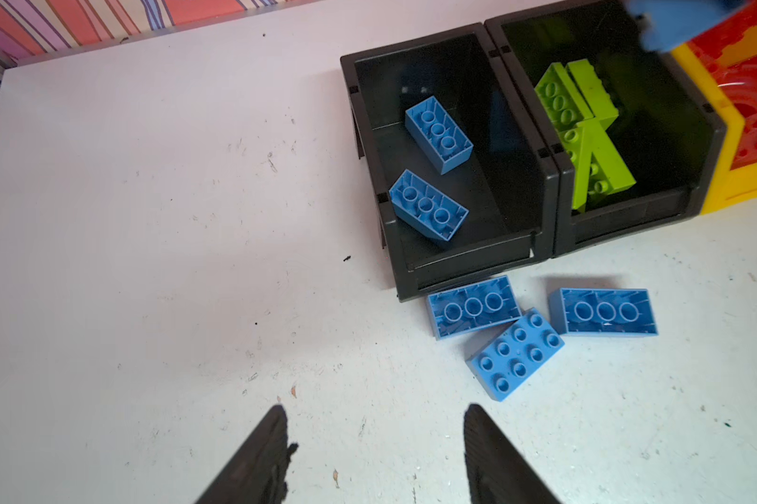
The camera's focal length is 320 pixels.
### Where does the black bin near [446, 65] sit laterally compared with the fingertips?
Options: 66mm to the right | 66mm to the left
66mm to the right

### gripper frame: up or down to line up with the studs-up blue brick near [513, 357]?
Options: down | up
down

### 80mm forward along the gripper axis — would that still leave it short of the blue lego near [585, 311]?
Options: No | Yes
Yes

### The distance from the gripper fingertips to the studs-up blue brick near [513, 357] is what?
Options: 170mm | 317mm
170mm

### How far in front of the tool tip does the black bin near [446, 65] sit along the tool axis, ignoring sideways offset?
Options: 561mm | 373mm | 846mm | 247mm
247mm

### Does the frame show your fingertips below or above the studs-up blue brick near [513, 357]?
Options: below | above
below

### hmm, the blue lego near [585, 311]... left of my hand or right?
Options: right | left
right

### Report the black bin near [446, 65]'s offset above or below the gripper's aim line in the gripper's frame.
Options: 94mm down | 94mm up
94mm up

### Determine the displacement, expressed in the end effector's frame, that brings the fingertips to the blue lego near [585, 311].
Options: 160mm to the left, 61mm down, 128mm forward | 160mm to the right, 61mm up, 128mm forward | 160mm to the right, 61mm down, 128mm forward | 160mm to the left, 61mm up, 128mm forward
160mm to the right, 61mm down, 128mm forward

